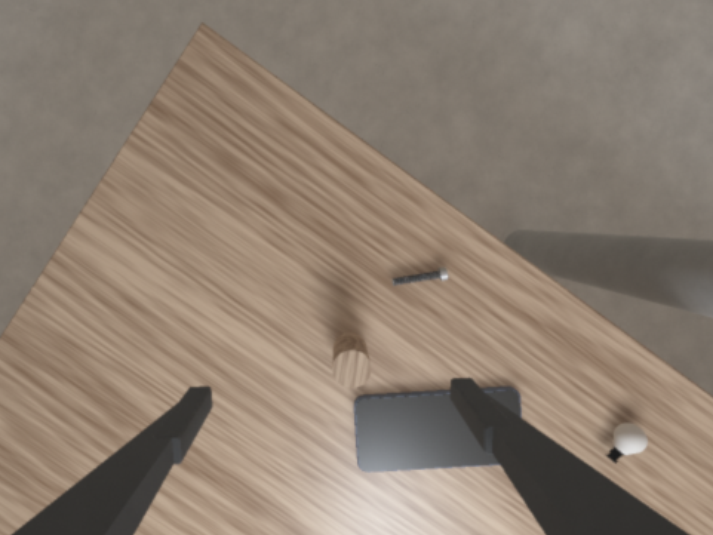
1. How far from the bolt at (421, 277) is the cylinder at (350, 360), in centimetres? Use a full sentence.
The Euclidean distance from the cylinder at (350, 360) to the bolt at (421, 277) measures 10.3 cm.
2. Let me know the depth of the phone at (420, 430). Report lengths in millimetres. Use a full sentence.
From the lens, the phone at (420, 430) is about 424 mm away.
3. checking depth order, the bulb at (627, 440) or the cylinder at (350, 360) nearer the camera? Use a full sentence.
Between the bulb at (627, 440) and the cylinder at (350, 360), the one closer to the camera is the cylinder.
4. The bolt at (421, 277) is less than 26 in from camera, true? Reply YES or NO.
YES.
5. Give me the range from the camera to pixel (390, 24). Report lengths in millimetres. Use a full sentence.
The distance between the lens and pixel (390, 24) is 1010 mm.
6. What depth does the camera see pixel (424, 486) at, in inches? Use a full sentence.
Pixel (424, 486) sits 17.3 in from the camera.
